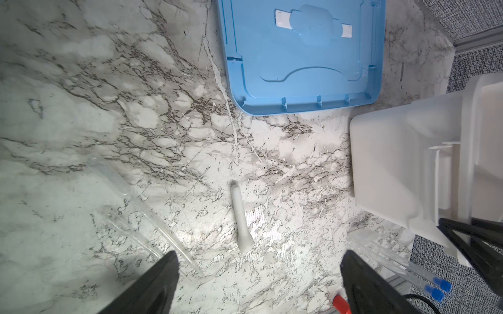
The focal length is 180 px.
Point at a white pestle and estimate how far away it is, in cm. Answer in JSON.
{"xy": [245, 240], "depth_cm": 26.1}
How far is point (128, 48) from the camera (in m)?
0.182
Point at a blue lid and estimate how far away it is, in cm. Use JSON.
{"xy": [304, 52], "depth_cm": 27.8}
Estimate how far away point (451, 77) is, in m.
0.568
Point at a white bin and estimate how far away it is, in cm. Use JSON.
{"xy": [427, 147], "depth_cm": 24.8}
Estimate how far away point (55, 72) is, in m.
0.160
